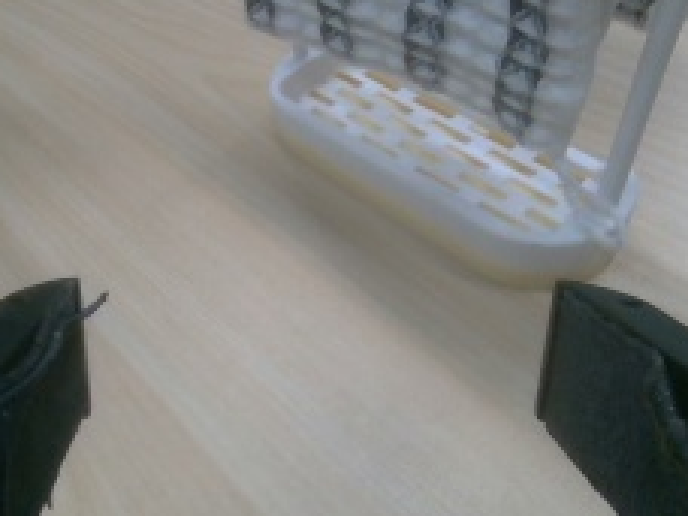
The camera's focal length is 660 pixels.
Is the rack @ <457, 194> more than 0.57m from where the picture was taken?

no

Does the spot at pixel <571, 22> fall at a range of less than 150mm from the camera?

no

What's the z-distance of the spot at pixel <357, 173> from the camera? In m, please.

Approximately 0.274m.

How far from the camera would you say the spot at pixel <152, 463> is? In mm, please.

Somewhere near 209mm.

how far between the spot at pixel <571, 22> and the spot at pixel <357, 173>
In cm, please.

Somewhere around 10.8cm.

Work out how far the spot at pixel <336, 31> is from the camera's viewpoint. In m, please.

0.242m from the camera.

